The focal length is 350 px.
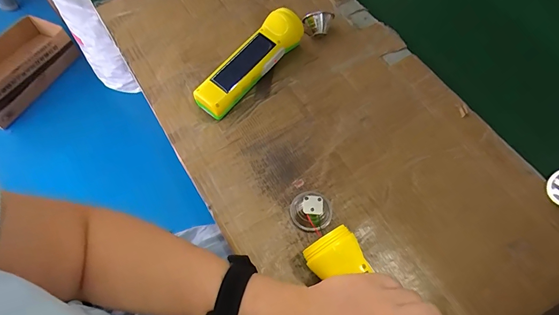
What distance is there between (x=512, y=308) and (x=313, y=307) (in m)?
0.21

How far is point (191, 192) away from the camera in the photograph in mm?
1513

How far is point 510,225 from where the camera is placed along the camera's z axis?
38.3cm

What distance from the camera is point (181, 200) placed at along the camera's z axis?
5.002 ft

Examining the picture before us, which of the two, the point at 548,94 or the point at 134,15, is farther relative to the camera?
the point at 548,94

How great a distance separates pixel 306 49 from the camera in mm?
476

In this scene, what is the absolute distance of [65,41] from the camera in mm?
1257

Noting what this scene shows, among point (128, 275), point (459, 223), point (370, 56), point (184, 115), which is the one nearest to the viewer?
point (128, 275)

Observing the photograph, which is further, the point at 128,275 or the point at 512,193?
the point at 512,193

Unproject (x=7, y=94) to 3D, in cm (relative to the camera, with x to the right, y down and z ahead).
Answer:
(-89.0, -20.8, 113.1)

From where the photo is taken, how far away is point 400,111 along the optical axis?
1.440 ft

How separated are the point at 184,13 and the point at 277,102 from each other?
7.95 inches

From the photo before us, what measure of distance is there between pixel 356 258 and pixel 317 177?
0.11 meters

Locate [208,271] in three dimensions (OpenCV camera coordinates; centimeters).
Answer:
(-6.5, 10.5, 32.3)

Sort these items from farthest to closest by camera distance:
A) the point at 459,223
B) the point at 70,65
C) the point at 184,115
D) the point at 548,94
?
the point at 70,65
the point at 548,94
the point at 184,115
the point at 459,223

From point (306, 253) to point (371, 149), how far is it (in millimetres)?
155

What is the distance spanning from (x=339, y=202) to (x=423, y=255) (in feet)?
0.33

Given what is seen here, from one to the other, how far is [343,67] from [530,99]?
660 mm

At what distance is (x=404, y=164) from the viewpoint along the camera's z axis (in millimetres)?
409

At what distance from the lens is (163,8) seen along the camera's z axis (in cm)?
51.1

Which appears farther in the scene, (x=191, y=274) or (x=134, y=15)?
(x=134, y=15)

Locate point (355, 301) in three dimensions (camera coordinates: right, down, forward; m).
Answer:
(0.061, 0.115, 0.282)

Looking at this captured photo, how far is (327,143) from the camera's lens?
1.366 feet
